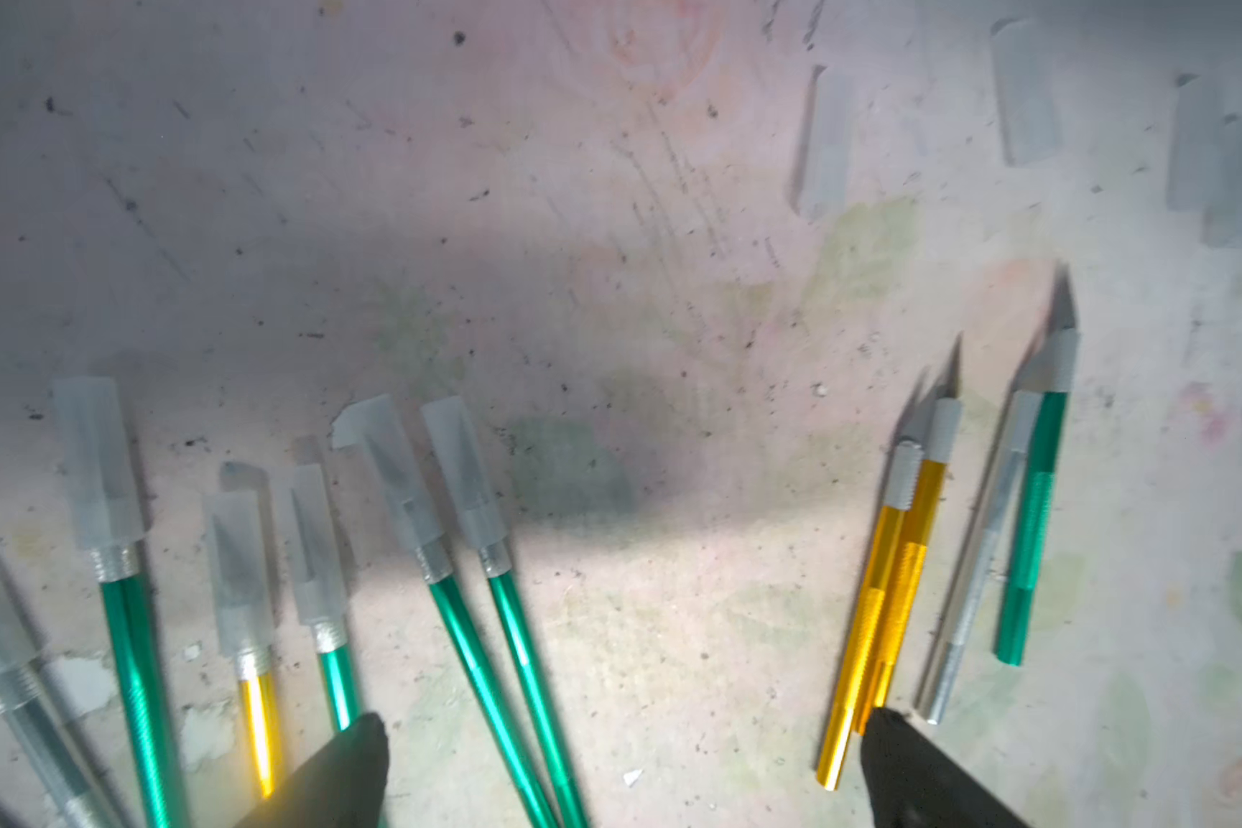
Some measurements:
To tow the translucent protective cap at 100,481 toward the nearer side edge of the picture, do you pull it left?

yes

What sign is the translucent protective cap at 100,481's horizontal offset from centre if leftward counts as positive, negative or positive?

positive

